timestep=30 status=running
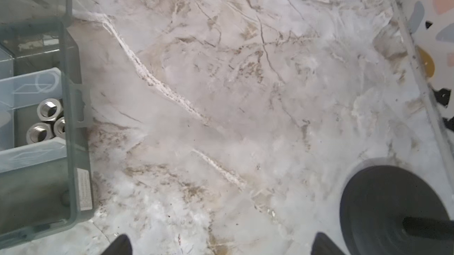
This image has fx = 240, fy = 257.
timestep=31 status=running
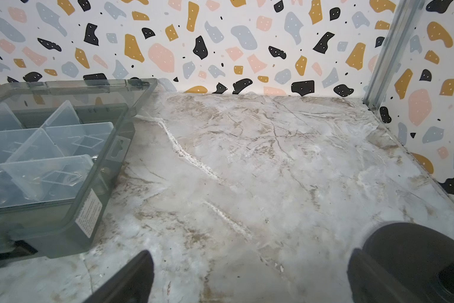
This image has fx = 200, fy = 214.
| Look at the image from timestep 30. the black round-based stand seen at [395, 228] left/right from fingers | 6.9 inches to the right. |
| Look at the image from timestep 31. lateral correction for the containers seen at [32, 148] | Left. |
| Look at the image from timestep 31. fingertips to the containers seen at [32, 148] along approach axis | 5.3 inches. |
